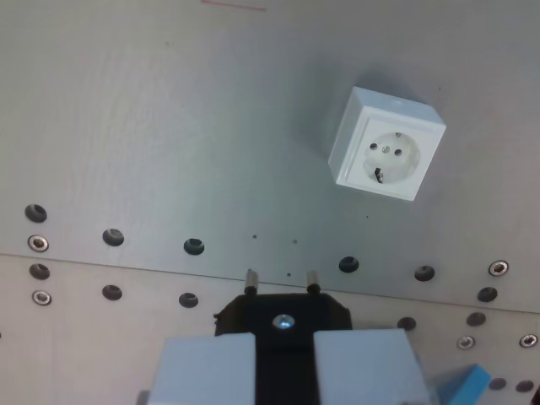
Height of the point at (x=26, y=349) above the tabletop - 0.00 m.
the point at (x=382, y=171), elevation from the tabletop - 0.04 m.
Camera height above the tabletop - 0.39 m.
